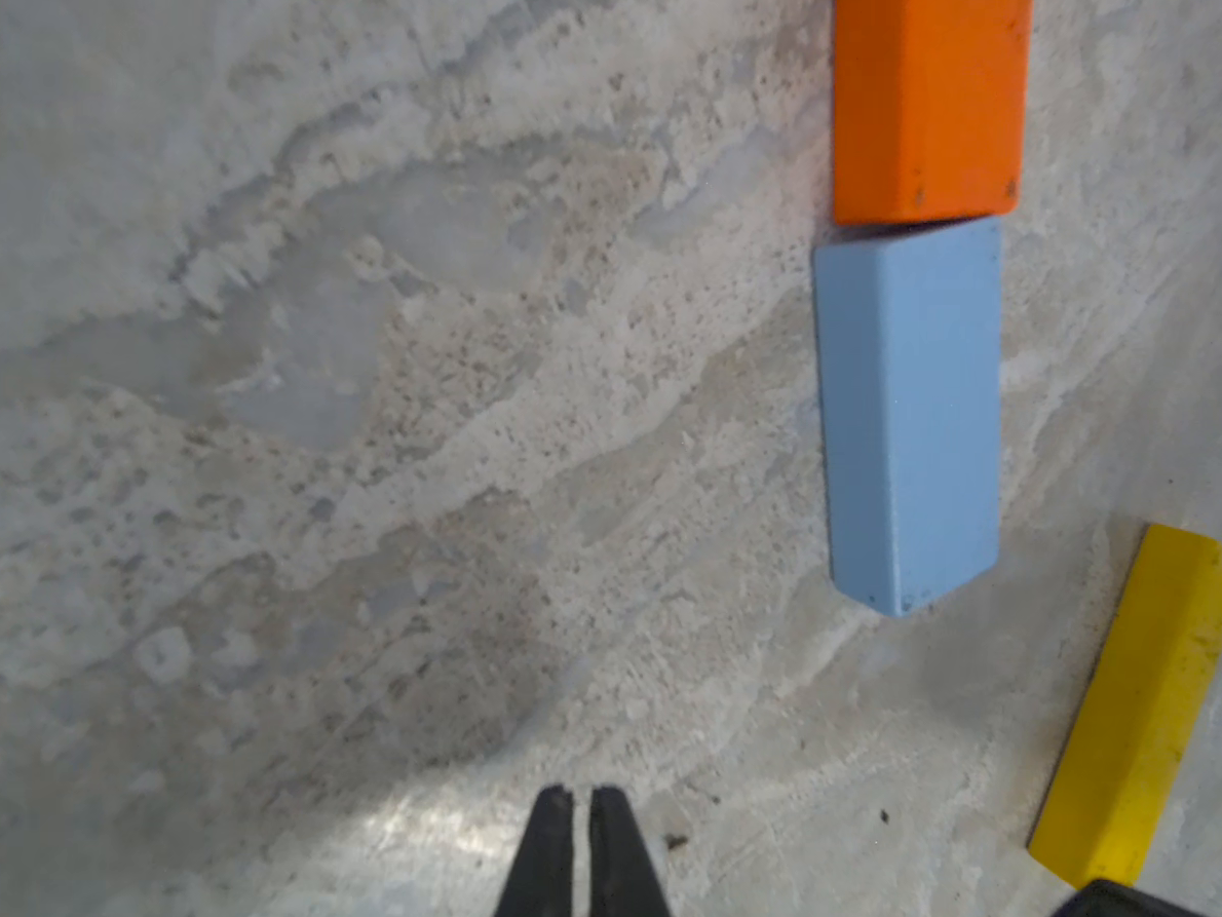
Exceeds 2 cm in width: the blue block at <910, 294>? yes
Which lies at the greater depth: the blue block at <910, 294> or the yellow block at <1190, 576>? the yellow block
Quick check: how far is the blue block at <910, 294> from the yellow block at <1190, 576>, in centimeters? 13.4 cm
